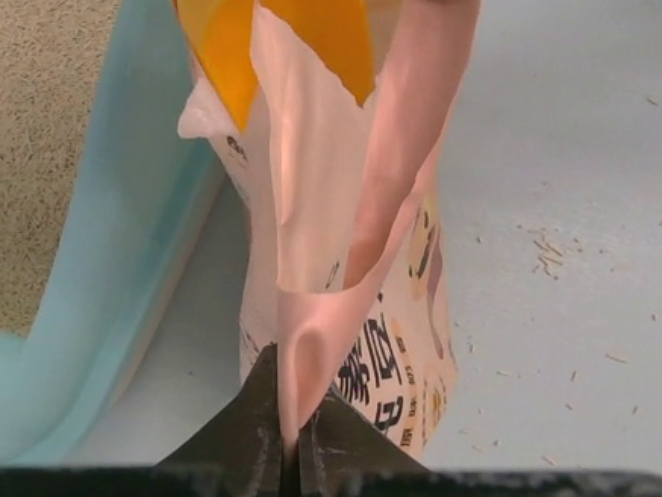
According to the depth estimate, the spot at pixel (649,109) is thirty-nine centimetres from the camera.
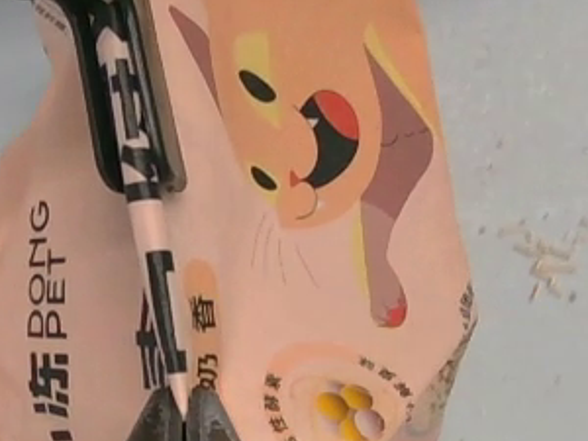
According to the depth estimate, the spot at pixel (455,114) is thirty centimetres from the camera.
